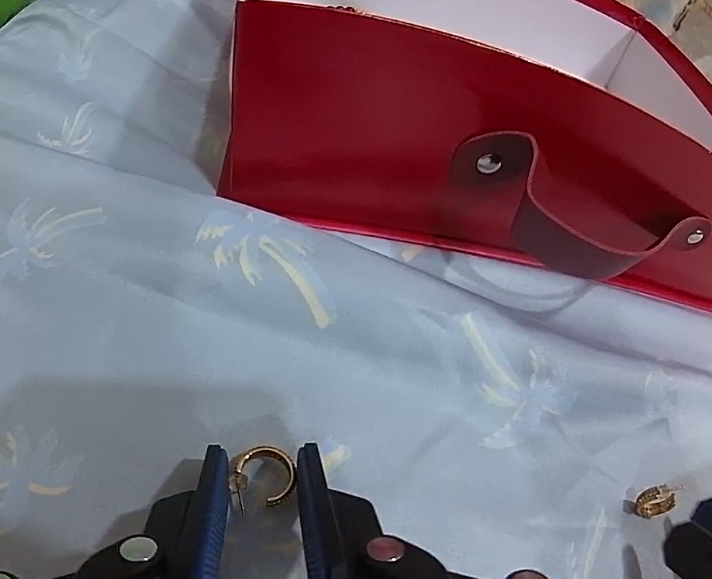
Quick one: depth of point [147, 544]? 6.9 cm.
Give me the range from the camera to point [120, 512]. Looks like 10.4 cm.
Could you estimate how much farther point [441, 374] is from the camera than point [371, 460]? About 2.1 cm further away.
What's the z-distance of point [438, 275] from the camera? That's 19.0 cm.
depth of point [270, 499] The camera is 11.7 cm from point [270, 499].
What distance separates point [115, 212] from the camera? Roughly 16.3 cm from the viewpoint.
